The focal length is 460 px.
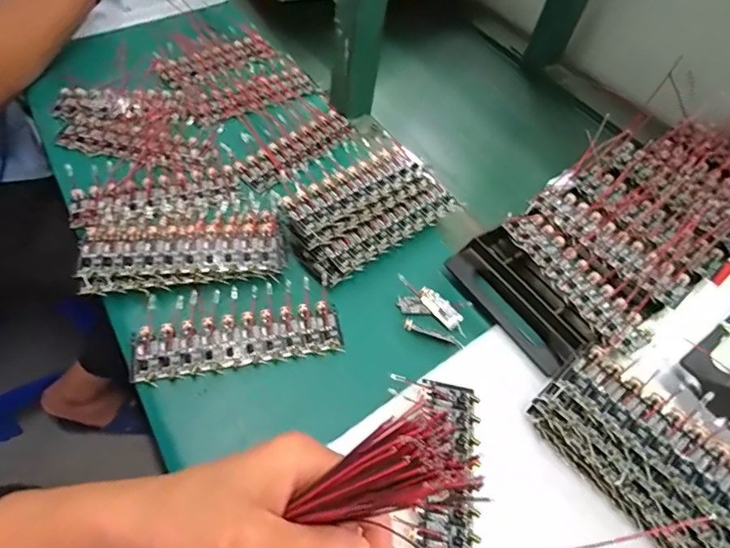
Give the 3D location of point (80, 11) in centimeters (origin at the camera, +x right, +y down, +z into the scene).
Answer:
(-35.6, -32.8, 57.6)

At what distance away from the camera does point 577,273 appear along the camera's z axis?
417mm

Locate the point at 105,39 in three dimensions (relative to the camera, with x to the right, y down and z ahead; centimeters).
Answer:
(-34.9, -31.6, 61.9)

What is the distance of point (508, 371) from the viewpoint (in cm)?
37.6

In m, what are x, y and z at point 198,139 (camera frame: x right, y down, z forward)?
(-0.183, -0.148, 0.506)

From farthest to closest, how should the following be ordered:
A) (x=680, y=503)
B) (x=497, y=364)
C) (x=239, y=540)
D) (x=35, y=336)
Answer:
(x=35, y=336) > (x=497, y=364) > (x=680, y=503) > (x=239, y=540)

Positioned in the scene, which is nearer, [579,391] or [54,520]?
[54,520]

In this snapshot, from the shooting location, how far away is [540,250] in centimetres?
42.8

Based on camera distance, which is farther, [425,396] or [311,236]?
[311,236]

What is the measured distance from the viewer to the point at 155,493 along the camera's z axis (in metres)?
0.20

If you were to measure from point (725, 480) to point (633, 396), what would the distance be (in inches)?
2.76

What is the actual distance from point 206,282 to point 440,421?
0.22m

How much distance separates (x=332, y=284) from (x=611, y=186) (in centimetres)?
32.5

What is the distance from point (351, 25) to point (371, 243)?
0.25 m

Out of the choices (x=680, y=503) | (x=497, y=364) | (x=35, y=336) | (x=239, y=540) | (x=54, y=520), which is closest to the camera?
(x=239, y=540)

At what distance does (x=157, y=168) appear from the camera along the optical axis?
0.47m

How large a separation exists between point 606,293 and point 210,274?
34.6 cm

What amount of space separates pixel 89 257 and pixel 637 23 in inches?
30.33

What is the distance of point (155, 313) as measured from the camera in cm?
37.3

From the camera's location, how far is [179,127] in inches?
20.18

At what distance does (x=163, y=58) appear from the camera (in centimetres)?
58.0

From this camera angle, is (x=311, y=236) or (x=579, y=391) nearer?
(x=579, y=391)

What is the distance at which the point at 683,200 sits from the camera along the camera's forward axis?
0.50 metres
